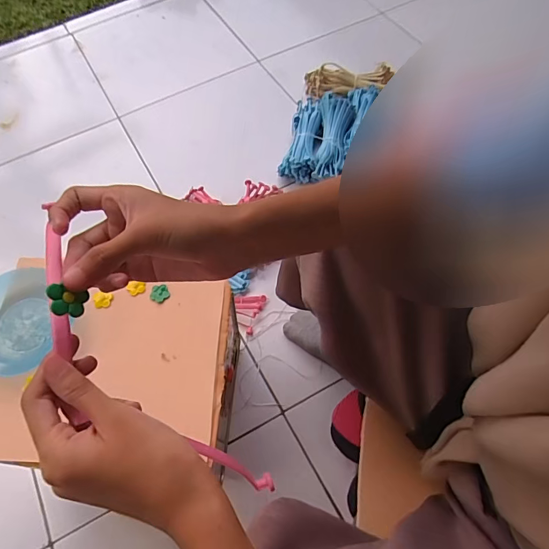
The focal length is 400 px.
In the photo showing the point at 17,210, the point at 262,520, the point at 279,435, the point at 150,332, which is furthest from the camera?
the point at 17,210

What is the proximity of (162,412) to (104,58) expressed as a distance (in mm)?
1040

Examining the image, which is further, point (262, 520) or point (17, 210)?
point (17, 210)

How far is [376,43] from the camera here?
1.14 meters

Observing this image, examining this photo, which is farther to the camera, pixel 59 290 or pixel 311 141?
pixel 311 141

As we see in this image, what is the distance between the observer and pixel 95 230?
257 mm

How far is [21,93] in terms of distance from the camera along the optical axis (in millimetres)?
1068

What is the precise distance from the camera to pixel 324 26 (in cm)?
150.0

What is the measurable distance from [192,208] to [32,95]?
1.16m

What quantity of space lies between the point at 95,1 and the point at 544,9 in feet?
5.13

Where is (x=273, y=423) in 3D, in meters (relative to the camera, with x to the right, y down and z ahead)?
(-0.006, 0.243, 0.641)

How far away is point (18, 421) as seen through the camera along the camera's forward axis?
0.41 metres

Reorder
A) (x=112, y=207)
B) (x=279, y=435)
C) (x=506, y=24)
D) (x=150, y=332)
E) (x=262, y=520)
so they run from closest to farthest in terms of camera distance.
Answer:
(x=112, y=207), (x=262, y=520), (x=150, y=332), (x=279, y=435), (x=506, y=24)

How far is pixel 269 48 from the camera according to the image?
1.48 m

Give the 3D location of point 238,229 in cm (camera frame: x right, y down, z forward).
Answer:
(-2.4, -2.8, 24.8)

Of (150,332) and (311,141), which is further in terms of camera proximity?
(311,141)

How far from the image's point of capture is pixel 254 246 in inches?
10.36

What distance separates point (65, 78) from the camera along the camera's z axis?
108.0 cm

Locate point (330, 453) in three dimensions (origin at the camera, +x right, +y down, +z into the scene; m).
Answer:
(0.084, 0.280, 0.623)

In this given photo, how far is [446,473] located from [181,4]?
1.31m

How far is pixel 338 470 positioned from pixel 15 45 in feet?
4.22

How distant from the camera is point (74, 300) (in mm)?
215

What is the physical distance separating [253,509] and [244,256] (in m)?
0.47
